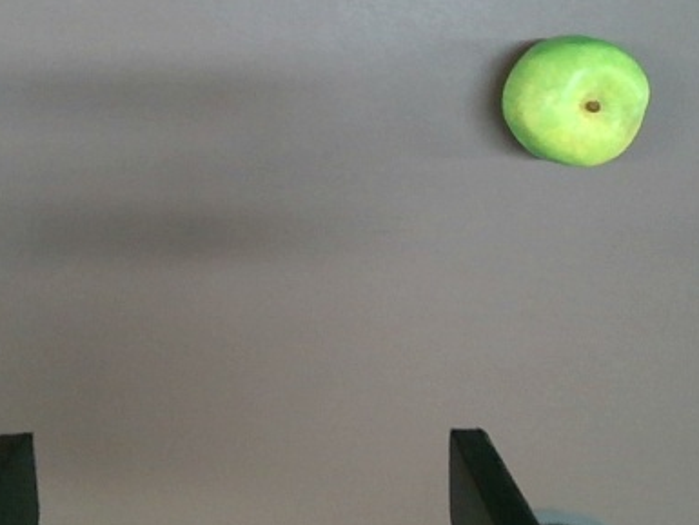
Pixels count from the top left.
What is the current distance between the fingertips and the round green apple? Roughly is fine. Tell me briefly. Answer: Around 32 cm to the round green apple.
